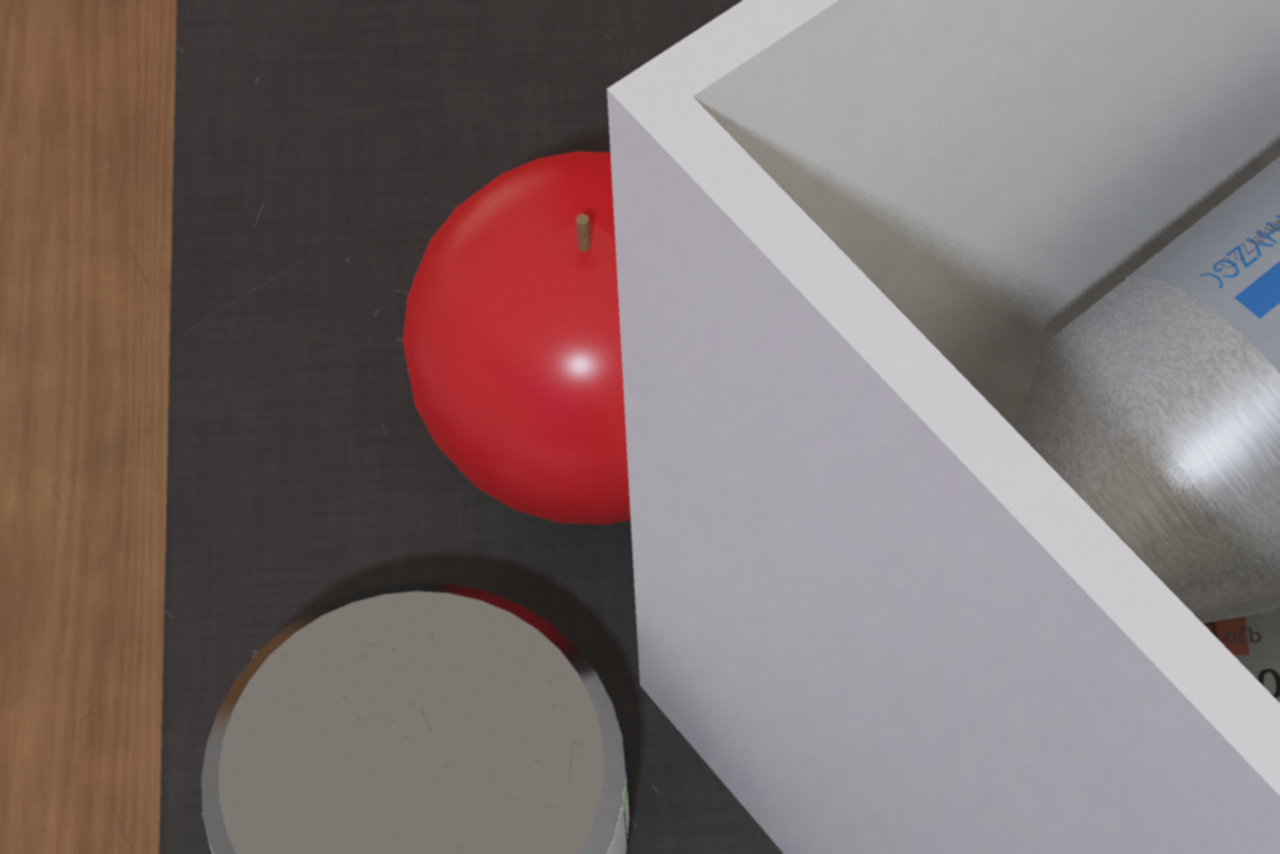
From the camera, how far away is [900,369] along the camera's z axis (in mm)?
424

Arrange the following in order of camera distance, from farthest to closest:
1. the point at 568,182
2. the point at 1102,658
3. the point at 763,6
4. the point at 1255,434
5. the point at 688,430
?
the point at 568,182 > the point at 1255,434 > the point at 688,430 > the point at 763,6 > the point at 1102,658

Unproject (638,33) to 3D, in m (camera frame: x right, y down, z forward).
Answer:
(0.000, -0.095, 0.724)

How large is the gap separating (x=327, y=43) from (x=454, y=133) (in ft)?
0.136

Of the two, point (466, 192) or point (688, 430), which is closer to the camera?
point (688, 430)

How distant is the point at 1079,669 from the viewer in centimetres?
42.5

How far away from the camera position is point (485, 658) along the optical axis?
606 millimetres

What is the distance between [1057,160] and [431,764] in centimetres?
17.1

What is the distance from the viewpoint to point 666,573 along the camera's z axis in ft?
1.882

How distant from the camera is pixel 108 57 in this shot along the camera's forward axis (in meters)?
1.789

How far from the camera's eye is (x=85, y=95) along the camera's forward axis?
1776mm

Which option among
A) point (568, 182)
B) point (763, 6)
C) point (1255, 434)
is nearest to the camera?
point (763, 6)

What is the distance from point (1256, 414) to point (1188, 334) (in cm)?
2.0

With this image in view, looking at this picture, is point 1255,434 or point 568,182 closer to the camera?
point 1255,434

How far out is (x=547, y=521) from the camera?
66.0cm

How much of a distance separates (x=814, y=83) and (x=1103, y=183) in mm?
126

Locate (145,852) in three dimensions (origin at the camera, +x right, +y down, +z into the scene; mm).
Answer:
(-255, 220, 1545)

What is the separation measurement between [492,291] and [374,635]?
74 millimetres

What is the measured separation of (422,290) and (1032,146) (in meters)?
0.144

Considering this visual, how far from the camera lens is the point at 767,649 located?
0.547 meters

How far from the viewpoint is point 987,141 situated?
529 mm

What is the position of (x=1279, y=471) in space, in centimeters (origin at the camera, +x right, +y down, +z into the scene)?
(11.7, 0.8, 54.7)
